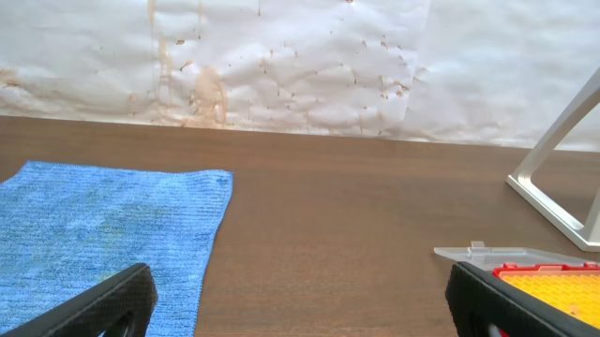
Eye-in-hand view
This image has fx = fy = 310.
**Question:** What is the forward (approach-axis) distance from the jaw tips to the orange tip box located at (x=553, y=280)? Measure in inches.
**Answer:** Roughly 5.4 in.

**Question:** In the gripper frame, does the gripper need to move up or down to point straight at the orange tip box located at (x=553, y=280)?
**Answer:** Down.

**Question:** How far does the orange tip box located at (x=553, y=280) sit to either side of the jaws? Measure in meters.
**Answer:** Right 0.219 m.

